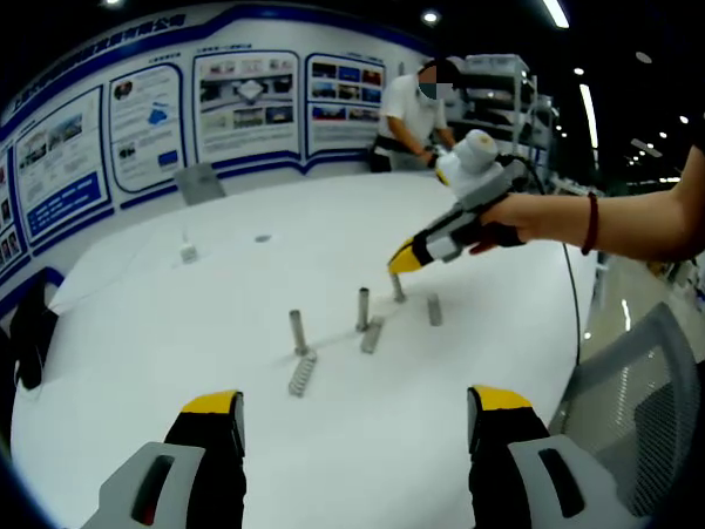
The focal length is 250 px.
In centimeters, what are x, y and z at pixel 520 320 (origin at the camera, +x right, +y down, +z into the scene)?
(25.2, 8.1, 30.5)

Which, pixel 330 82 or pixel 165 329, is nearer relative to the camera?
pixel 165 329

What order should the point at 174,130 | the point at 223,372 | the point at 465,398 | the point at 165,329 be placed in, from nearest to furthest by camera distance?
the point at 465,398
the point at 223,372
the point at 165,329
the point at 174,130

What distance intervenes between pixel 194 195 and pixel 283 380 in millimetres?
1344

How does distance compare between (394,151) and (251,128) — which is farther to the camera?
(251,128)

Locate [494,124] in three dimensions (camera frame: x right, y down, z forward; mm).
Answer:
(1277, -1277, 1722)

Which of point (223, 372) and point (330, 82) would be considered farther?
point (330, 82)

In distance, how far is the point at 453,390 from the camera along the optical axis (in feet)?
0.72

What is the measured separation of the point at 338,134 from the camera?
2305mm

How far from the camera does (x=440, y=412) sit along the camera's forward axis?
0.20 metres

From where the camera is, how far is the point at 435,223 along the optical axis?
0.31 m

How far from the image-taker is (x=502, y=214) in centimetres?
22.7

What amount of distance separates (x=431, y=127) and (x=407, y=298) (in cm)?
156.5

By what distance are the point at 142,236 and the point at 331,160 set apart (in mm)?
2095

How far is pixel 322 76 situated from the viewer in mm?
1891

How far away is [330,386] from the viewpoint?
0.23 m

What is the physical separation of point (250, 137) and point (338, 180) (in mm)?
1265

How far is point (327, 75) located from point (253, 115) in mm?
834

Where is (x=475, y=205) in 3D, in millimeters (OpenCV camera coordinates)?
(131, -64, 237)

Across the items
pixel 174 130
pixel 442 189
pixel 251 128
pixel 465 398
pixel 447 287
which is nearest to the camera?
pixel 465 398

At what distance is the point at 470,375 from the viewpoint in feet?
0.76

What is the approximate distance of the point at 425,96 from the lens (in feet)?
4.22

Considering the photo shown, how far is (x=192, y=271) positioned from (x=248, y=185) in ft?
6.25
